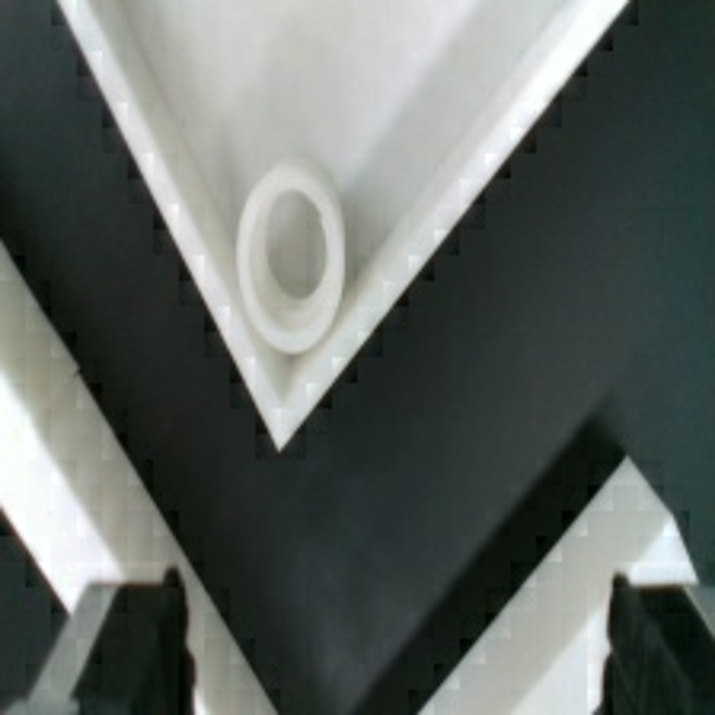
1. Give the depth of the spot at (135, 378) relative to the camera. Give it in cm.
18.7 cm.
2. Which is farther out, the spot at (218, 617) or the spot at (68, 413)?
The spot at (218, 617).
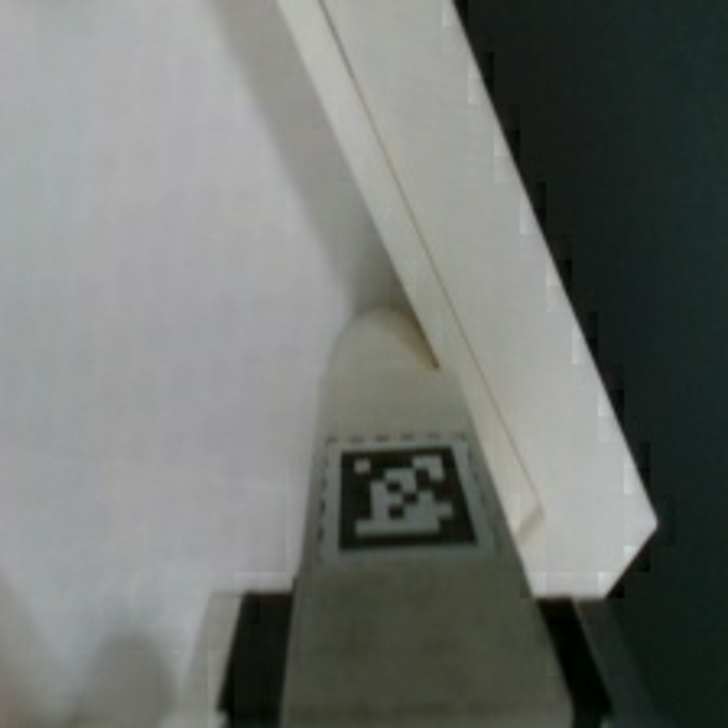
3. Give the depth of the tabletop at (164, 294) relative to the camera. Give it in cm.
13.8 cm.
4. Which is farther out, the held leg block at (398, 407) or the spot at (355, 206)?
The spot at (355, 206).
